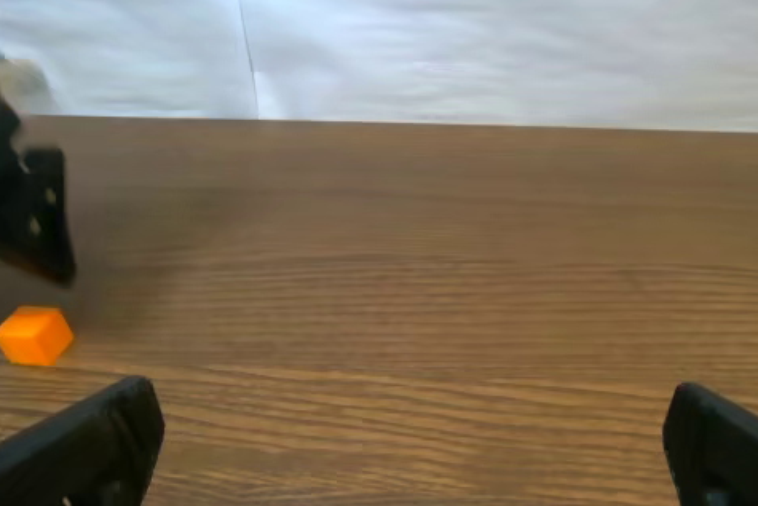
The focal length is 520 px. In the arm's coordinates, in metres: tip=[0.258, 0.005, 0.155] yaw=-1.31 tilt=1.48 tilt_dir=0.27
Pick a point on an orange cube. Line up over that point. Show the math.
Orange cube: pixel (32, 337)
Spot straight below the gripper: below the picture
Error right in the picture ≈ -0.234 m
Error up in the picture ≈ 0.161 m
Picture right, in the arm's axes = (cos(yaw), sin(yaw)) = (cos(-1.31), sin(-1.31)) = (0.258, -0.966)
Picture up, in the arm's axes = (-sin(yaw), cos(yaw)) = (0.966, 0.258)
Move = error right · picture right + error up · picture up = -0.234 · (0.258, -0.966) + 0.161 · (0.966, 0.258) = (0.095, 0.268) m
Goal = tip + move = (0.258, 0.005) + (0.095, 0.268) = (0.353, 0.273) m
Length of the move = √(0.095² + 0.268²) = 0.284 m
Already lined up (within 0.02 m)? 0.284 ≥ 0.02, so no
